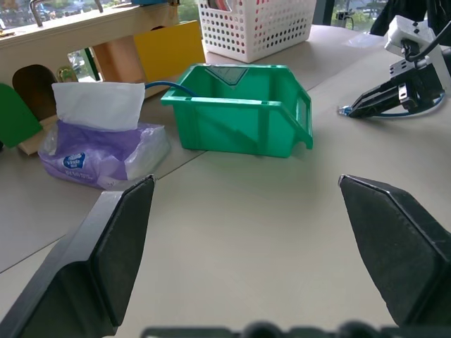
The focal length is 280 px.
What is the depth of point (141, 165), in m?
0.299
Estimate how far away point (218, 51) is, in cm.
63.3
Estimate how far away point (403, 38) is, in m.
0.329
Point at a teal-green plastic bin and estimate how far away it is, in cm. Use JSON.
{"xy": [251, 109], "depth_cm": 30.4}
